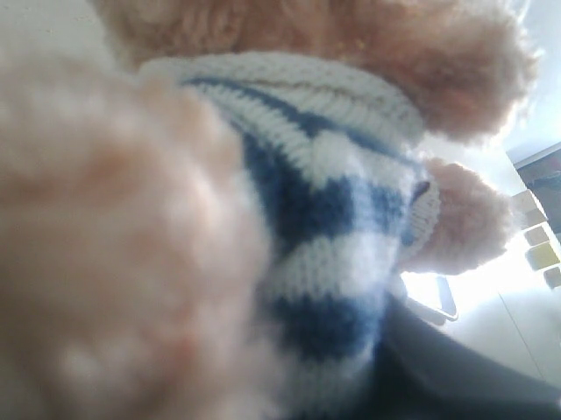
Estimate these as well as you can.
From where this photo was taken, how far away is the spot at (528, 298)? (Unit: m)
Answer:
1.011
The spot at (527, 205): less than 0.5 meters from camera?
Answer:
No.
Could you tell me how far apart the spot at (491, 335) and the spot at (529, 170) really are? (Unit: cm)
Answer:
193.2
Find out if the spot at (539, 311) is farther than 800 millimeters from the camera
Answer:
Yes.
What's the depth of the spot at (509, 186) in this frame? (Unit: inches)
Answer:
69.7
